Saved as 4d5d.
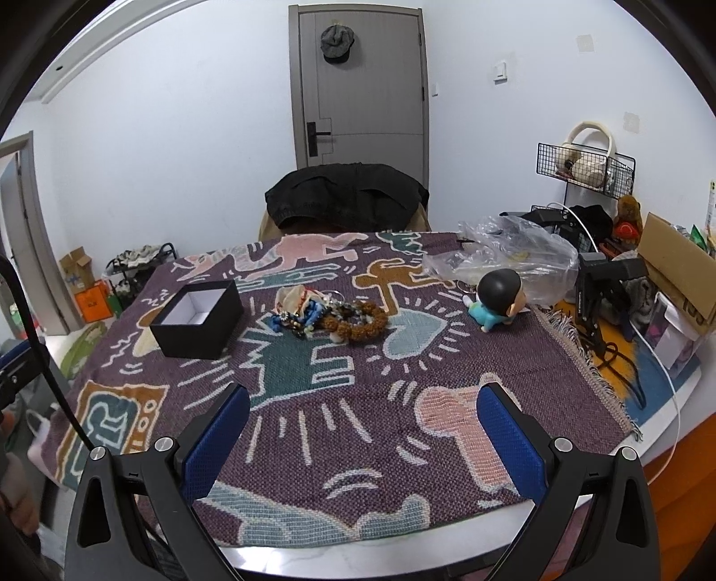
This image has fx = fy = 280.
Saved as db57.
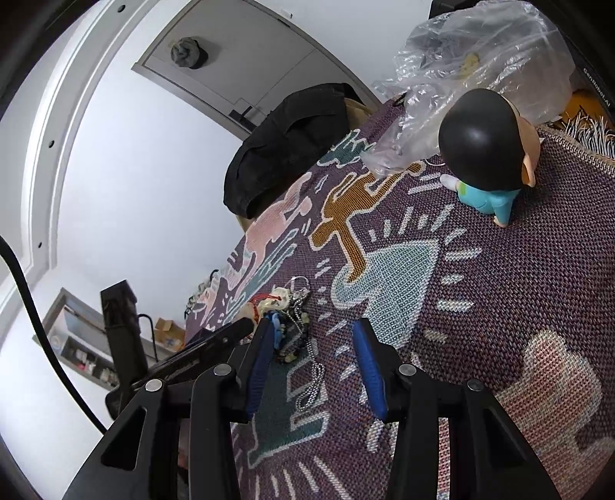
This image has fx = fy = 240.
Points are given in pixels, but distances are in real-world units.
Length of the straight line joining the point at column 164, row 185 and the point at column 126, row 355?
71.5 in

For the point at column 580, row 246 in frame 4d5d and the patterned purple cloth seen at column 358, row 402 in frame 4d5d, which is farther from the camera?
The point at column 580, row 246 in frame 4d5d

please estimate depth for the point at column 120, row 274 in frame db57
73.0 in

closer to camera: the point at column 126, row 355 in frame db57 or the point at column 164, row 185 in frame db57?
The point at column 126, row 355 in frame db57

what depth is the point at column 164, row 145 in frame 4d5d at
50.3 in

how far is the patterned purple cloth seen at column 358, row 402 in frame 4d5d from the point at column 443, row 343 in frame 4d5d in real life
5.5 in

